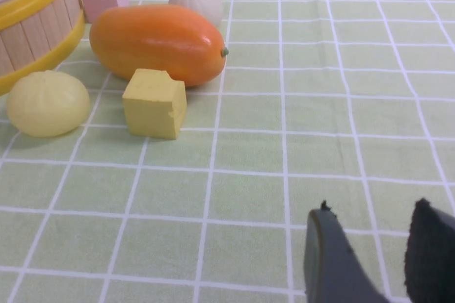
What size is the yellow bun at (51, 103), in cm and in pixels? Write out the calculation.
Physical size ≈ 5.6 cm
Edges: (6, 103), (89, 103)
Size in the image = 89 − 6 = 83 px
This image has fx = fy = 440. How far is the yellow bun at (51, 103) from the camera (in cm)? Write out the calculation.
Depth = focal length × physical size / size in the image = 440 × 5.6 / 83 = 29.7 cm
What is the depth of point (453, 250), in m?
0.096
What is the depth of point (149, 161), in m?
0.299
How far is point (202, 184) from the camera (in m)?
0.281
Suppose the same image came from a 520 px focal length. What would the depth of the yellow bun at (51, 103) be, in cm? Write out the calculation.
Depth = focal length × physical size / size in the image = 520 × 5.6 / 83 = 35.1 cm
